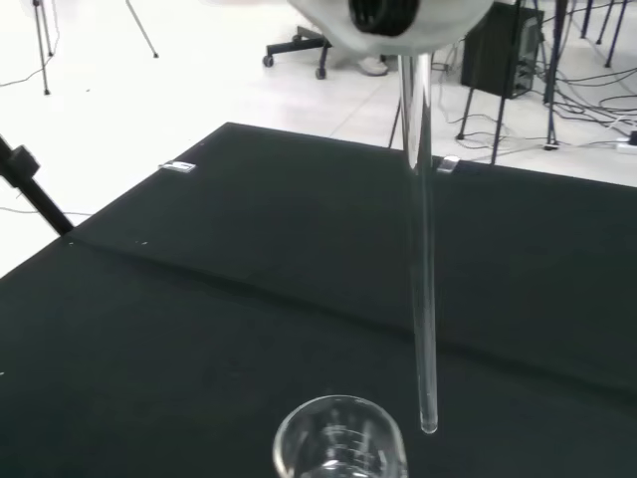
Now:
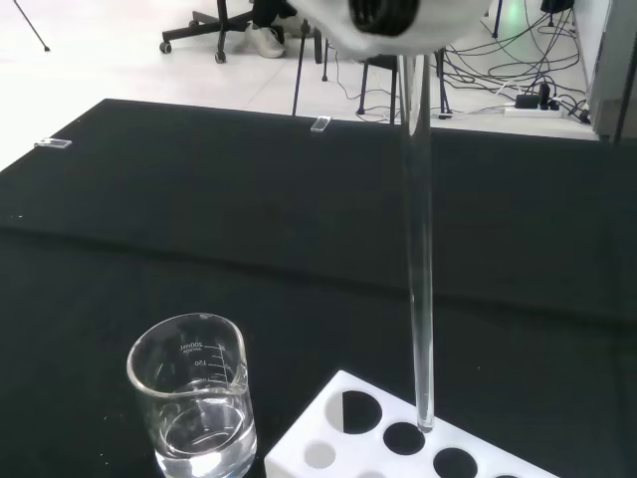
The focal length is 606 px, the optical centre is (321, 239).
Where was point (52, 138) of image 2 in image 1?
[176, 161]
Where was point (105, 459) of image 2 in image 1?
out of view
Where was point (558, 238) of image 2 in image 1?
out of view
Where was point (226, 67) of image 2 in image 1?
[325, 83]
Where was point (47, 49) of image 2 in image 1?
[156, 55]
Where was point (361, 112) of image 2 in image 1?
[461, 137]
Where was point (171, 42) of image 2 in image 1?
[274, 56]
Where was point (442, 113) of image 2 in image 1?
[548, 143]
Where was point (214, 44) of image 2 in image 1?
[315, 59]
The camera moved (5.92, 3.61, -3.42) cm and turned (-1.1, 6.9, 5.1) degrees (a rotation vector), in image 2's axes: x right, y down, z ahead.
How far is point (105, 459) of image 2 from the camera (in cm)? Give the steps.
In image 1: out of view, so can't triangulate
Depth ≈ 41.4 cm
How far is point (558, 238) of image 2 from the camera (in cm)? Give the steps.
In image 1: out of view, so can't triangulate
Depth ≈ 59.8 cm
